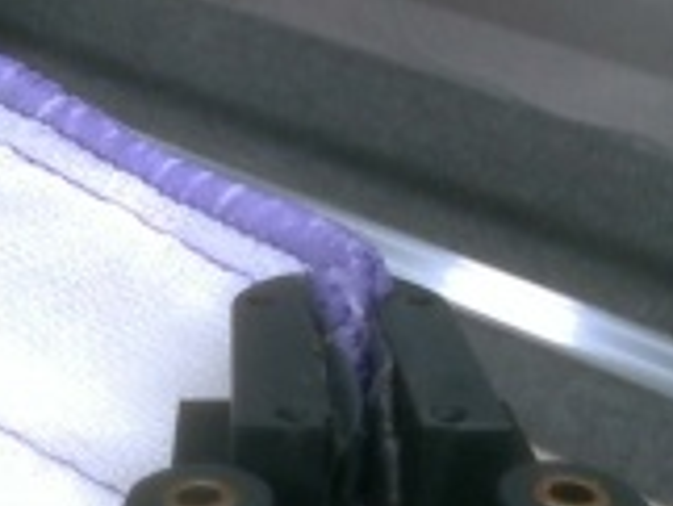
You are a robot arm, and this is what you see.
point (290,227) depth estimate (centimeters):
10.6
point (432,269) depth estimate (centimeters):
126.0
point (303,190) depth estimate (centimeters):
137.3
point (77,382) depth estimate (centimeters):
10.5
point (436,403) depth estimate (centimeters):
7.7
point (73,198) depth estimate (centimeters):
11.1
